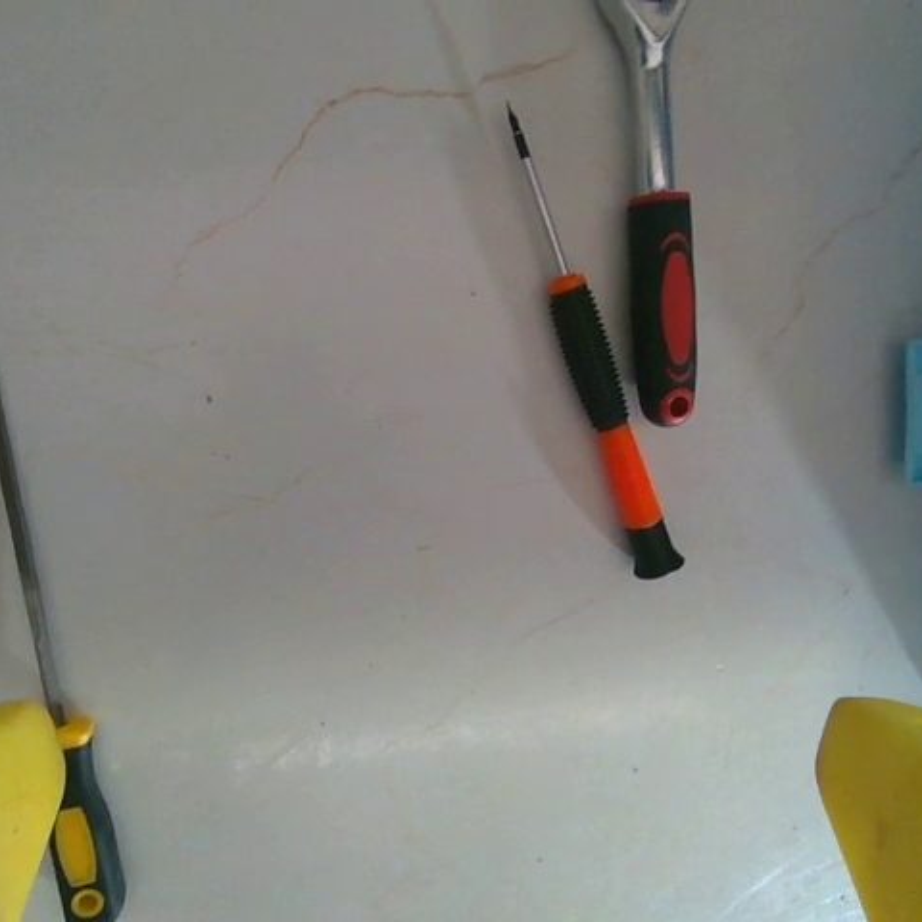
Sorting the yellow screwdriver at pixel (75, 846) and the orange screwdriver at pixel (602, 435) by pixel row counted from the top, smallest first, which ends up first in the list: the yellow screwdriver at pixel (75, 846) or the orange screwdriver at pixel (602, 435)?
the orange screwdriver
To blur out the orange screwdriver at pixel (602, 435) for privacy, which half of the image should I blur, left or right?
right
If the yellow screwdriver at pixel (75, 846) and the wrench at pixel (661, 308) were both pushed leftward across the camera's view, which of the wrench at pixel (661, 308) or the yellow screwdriver at pixel (75, 846) would be in the lead?
the yellow screwdriver
Excluding the object nearer the left edge of the view, which one remains, the yellow screwdriver at pixel (75, 846) or the wrench at pixel (661, 308)?
the wrench
